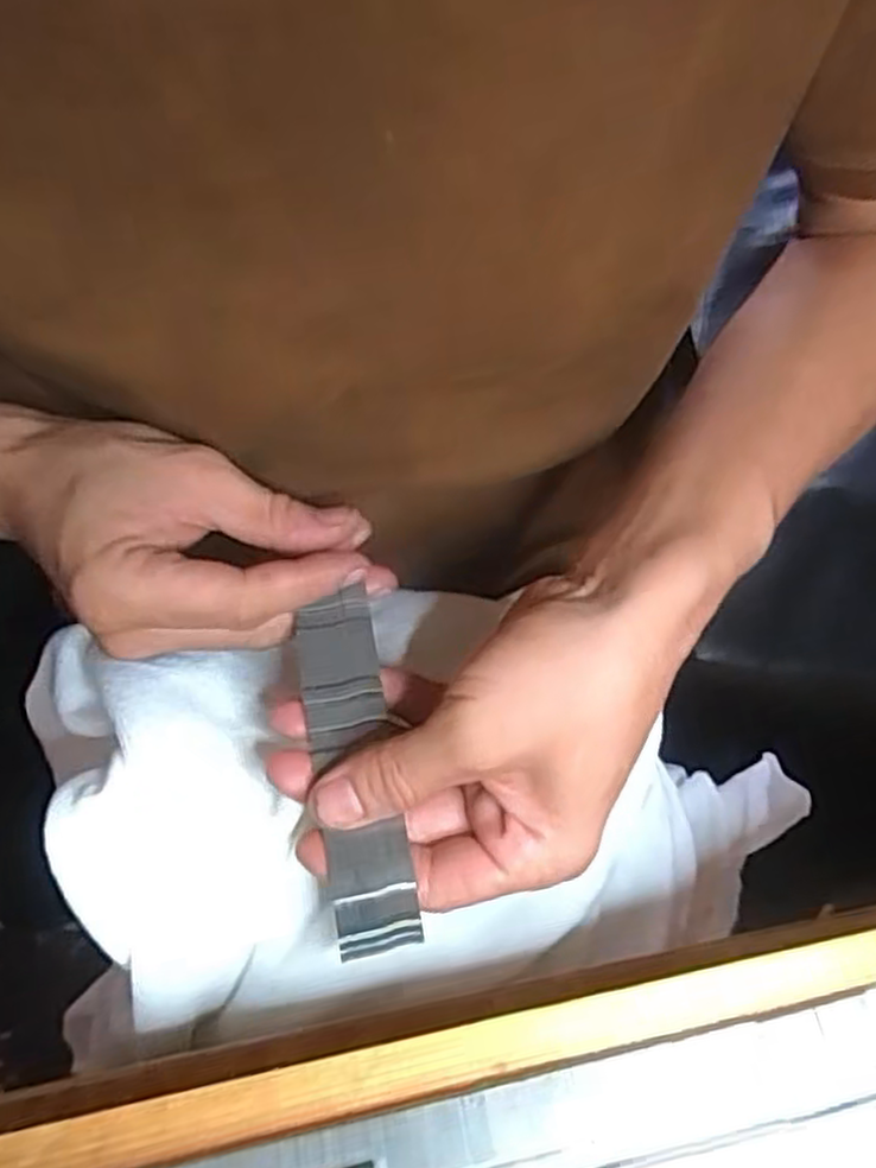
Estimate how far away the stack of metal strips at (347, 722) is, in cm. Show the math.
Opposite edges: (323, 598), (381, 954)
True span ≈ 12.3 cm
Span in the image = √((381 − 323)² + (954 − 598)²) = 361 px
Focal length ≈ 880 px
Depth = focal length × true span ÷ span in the image = 880 × 12.3 ÷ 361 = 30.0 cm
